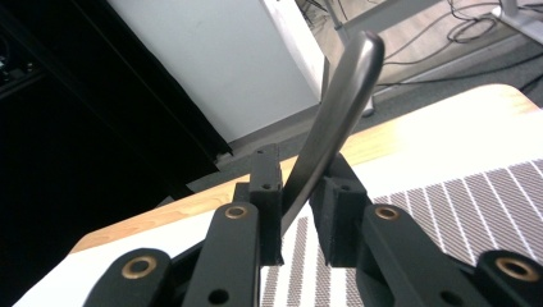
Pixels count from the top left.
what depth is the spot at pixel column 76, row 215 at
The spot at pixel column 76, row 215 sits about 1.288 m away.
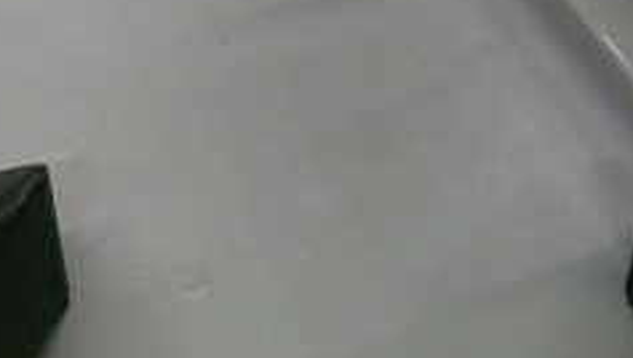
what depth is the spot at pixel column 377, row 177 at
The spot at pixel column 377, row 177 sits about 0.144 m away.
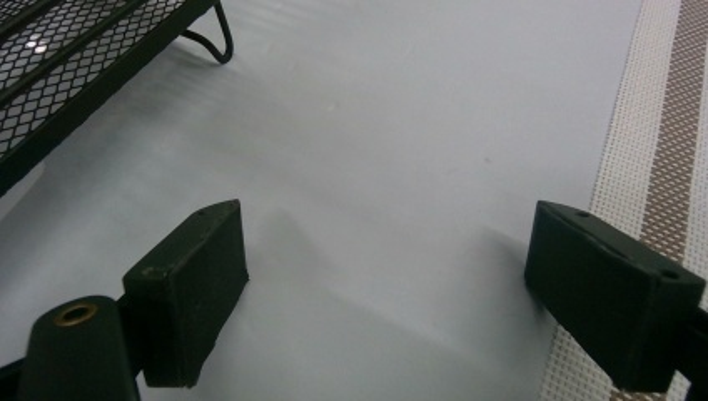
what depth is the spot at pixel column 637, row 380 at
The spot at pixel column 637, row 380 sits about 0.061 m away.
